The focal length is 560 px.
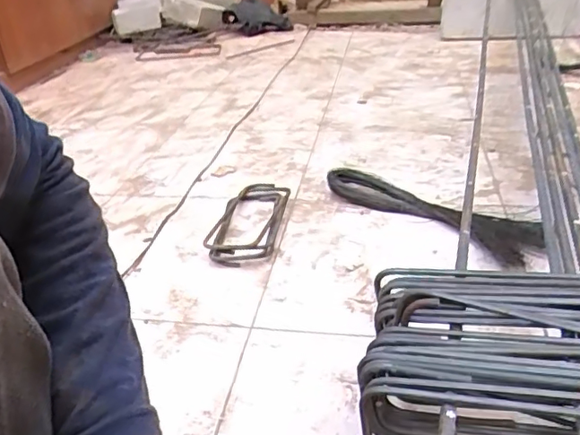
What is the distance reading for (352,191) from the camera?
114.6 cm

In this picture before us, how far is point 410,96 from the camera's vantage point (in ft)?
5.788

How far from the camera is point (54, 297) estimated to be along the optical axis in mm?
299

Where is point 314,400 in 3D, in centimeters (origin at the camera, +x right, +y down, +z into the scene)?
(2.9, 22.2, 67.8)

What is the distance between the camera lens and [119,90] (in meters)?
2.127

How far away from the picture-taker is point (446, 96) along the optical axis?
167.7 cm

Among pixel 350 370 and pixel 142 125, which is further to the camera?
pixel 142 125

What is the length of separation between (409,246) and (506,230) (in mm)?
172

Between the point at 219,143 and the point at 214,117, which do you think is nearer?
the point at 219,143

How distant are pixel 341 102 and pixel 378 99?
11.9 cm

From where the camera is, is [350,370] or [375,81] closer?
[350,370]

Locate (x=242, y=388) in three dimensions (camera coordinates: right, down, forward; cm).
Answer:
(-6.0, 21.6, 70.3)

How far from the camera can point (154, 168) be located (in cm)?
136.8

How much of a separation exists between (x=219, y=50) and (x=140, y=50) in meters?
0.420

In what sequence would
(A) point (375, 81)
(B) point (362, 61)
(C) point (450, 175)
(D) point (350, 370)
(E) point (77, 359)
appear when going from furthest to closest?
(B) point (362, 61), (A) point (375, 81), (C) point (450, 175), (D) point (350, 370), (E) point (77, 359)

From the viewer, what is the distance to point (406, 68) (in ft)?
6.668

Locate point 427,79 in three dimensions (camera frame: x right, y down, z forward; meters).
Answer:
(0.461, -0.464, 1.921)

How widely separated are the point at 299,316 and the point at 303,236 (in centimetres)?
23.2

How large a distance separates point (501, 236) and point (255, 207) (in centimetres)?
47.1

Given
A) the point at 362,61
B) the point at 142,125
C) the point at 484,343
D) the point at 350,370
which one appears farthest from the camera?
the point at 362,61

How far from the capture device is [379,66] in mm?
2108

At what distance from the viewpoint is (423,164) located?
1283mm

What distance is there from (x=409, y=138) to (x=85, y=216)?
3.951ft
